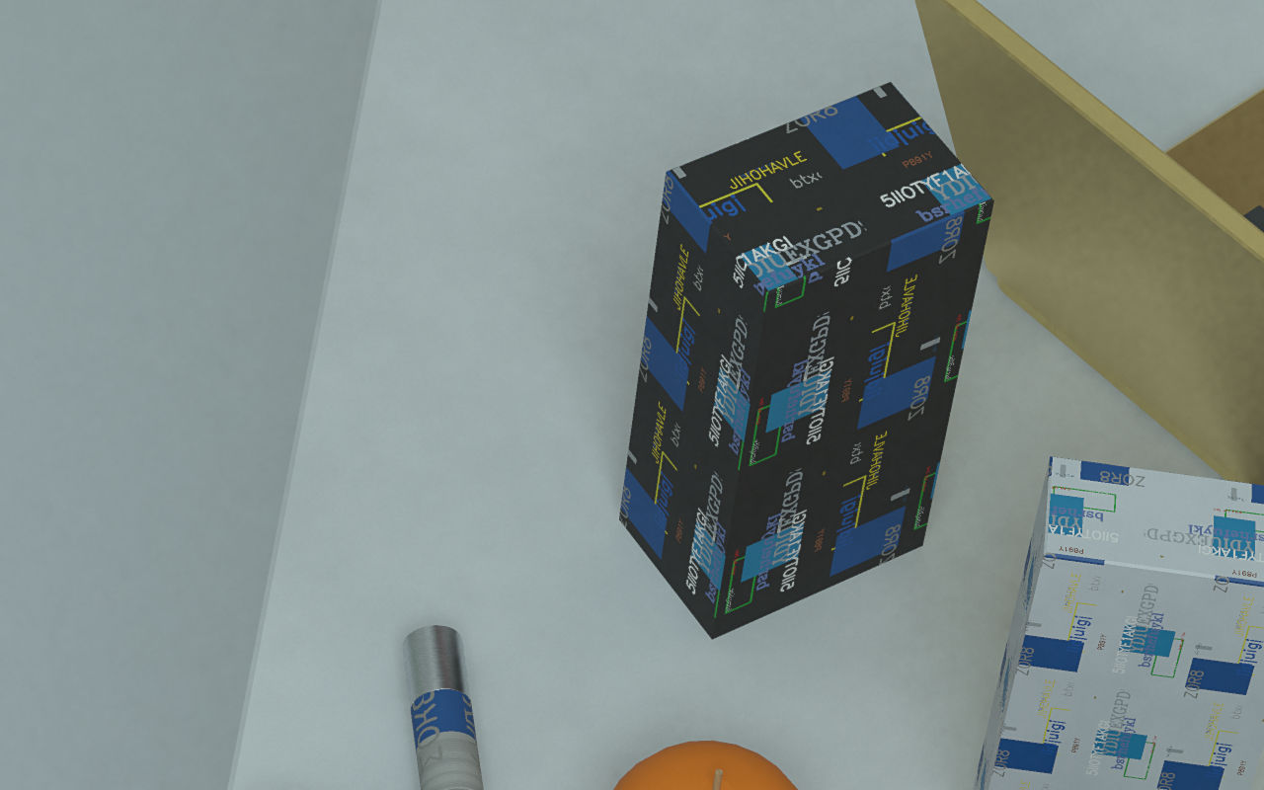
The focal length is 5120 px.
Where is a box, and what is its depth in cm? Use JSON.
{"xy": [801, 355], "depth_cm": 169.2}
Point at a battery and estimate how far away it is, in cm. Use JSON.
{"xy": [441, 710], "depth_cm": 173.5}
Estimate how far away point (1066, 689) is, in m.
1.643
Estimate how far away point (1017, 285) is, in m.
1.893
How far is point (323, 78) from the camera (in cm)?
280.4
